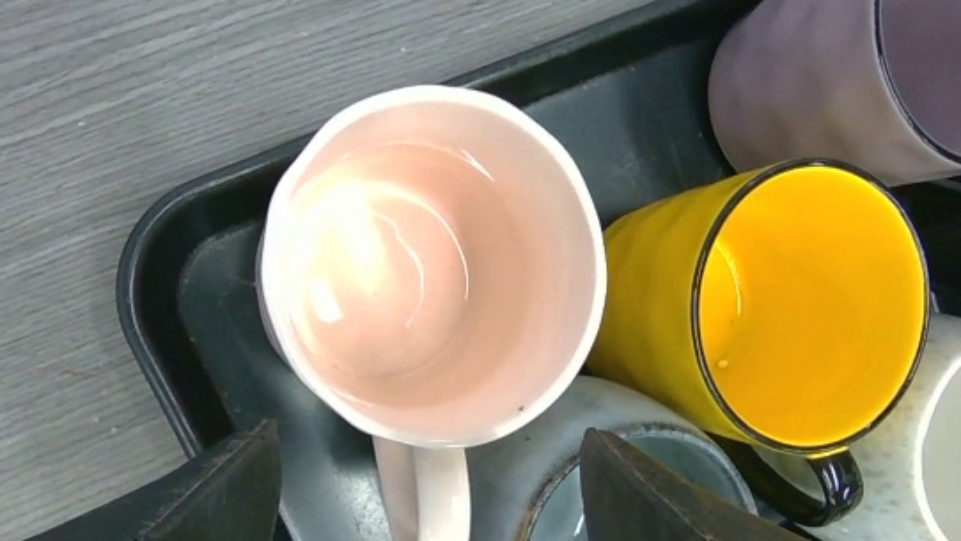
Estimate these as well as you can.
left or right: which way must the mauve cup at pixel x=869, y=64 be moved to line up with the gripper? left
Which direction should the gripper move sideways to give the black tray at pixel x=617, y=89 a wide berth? left
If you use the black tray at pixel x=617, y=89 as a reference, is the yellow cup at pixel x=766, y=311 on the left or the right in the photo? right
